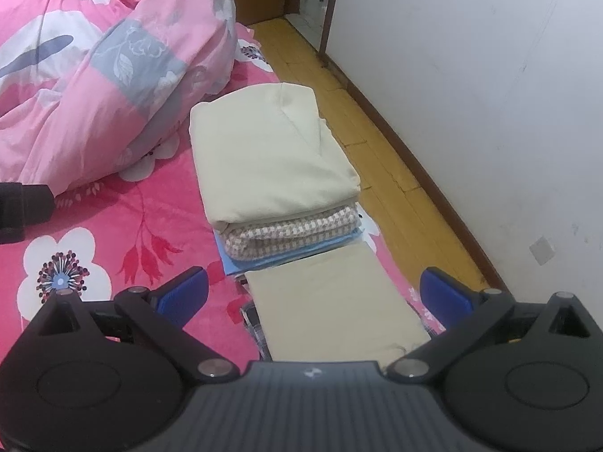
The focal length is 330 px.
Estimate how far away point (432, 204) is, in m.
1.435
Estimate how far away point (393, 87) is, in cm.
148.7
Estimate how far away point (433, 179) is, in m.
1.423
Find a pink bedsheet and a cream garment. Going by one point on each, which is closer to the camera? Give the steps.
Pink bedsheet: pixel (134, 226), depth: about 61.5 cm
Cream garment: pixel (268, 158), depth: about 49.2 cm
Compare the depths: 49.2 < 61.5
Closer to the camera: cream garment
